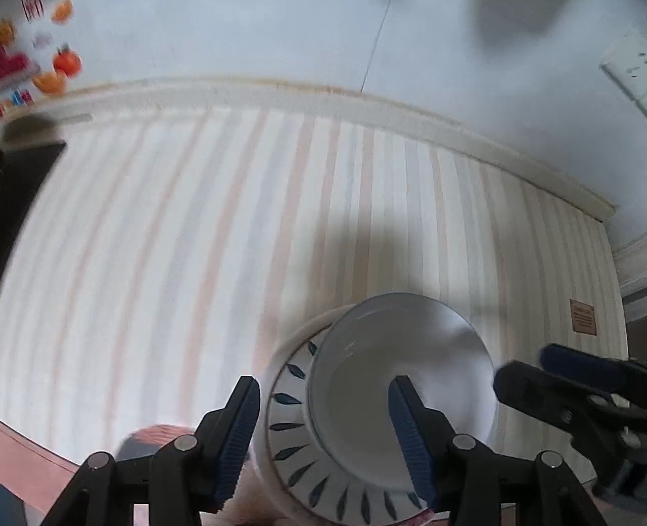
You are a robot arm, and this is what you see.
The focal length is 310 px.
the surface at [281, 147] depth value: 37.3 centimeters
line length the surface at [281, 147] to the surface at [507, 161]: 34.1 centimeters
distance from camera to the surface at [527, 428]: 27.0 centimeters
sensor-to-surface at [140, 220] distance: 30.9 centimeters
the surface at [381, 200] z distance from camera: 35.9 centimeters
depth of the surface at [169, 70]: 34.5 centimeters
